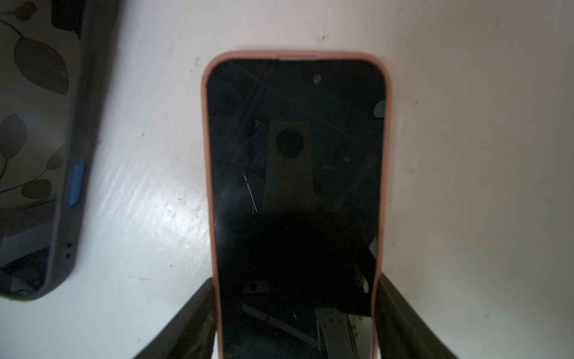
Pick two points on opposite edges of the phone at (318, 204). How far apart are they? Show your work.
Actual size ~ 8.0 cm
Edge pixels: (208, 204), (382, 204)
Size in the image = 382 - 208 = 174 px
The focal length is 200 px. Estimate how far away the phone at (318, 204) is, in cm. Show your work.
Depth = focal length * actual size / size in the image = 200 * 8.0 / 174 = 9.2 cm
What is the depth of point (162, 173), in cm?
8.8
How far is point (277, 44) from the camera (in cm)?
8.2
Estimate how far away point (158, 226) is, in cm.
9.1
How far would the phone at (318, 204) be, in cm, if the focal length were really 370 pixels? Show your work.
Depth = focal length * actual size / size in the image = 370 * 8.0 / 174 = 17.0 cm
